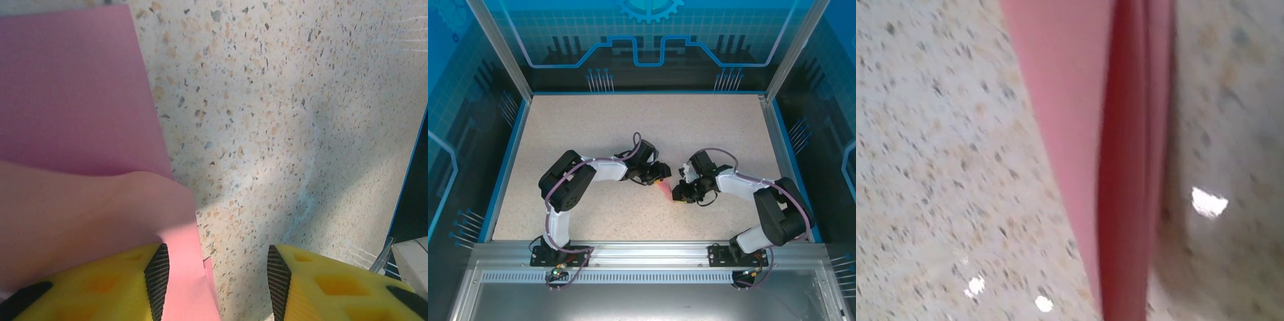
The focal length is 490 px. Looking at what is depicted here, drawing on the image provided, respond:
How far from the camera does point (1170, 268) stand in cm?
10.4

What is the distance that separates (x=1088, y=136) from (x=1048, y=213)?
0.028 metres

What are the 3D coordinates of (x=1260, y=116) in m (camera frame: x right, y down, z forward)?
(0.032, -0.007, 0.082)

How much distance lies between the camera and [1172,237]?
0.101 m

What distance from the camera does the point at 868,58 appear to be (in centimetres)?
16.1

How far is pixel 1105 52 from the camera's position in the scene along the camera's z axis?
0.319 ft

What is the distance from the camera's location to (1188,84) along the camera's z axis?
0.089m

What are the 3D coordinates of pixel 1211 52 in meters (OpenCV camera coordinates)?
(0.024, -0.018, 0.085)

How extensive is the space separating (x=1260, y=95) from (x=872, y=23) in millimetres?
120

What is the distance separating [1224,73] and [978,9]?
0.064 meters

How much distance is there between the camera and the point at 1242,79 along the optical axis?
82 mm

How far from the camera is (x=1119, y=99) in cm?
9.8

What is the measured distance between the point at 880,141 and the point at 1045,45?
90 millimetres

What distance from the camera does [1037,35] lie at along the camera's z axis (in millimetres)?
109

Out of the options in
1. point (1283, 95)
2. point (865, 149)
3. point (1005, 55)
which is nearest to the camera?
point (1283, 95)

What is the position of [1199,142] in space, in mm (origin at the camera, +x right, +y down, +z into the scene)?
(24, -3, 91)

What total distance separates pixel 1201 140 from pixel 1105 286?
0.141 feet

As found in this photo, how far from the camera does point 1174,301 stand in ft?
0.347

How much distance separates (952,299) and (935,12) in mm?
96

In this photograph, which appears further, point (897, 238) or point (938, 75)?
point (897, 238)

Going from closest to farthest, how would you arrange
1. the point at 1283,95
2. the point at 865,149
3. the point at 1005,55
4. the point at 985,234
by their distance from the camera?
the point at 1283,95, the point at 1005,55, the point at 985,234, the point at 865,149

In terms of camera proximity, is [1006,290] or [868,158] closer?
[1006,290]

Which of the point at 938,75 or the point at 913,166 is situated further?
the point at 913,166
